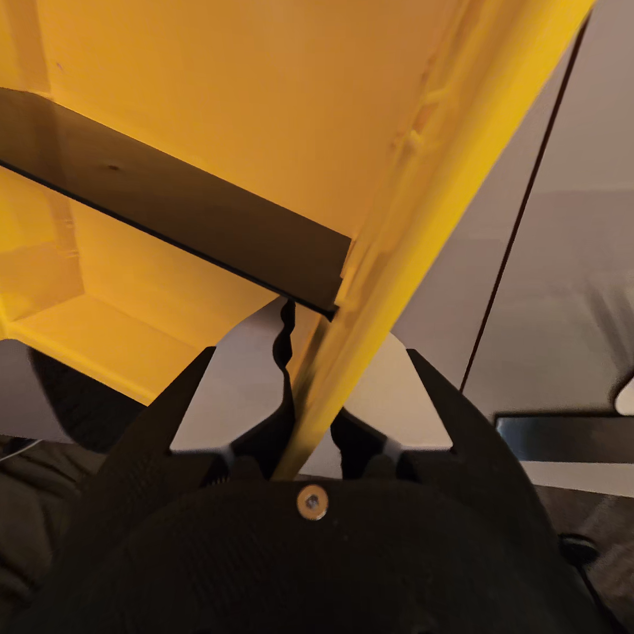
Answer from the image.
The 3D distance between pixel column 516, row 200 and pixel column 579, row 45 comes to 8.1 cm.
The 3D distance between pixel column 589, row 534 and pixel column 231, row 184 comes to 223.2 cm.
The 3D distance between pixel column 558, row 604 and pixel column 621, row 547 comes to 234.2 cm.
Of pixel column 558, row 604 and pixel column 579, row 45, the more remote from the camera is pixel column 579, row 45.
Pixel column 200, row 126 and pixel column 621, row 547 differ in depth, and the closer of them is pixel column 200, row 126.
From the viewpoint of this photo, pixel column 516, row 200 is 18.4 cm away.
In camera coordinates, pixel column 589, row 534 has a depth of 136.4 cm.
The depth of pixel column 231, row 184 is 13.7 cm.
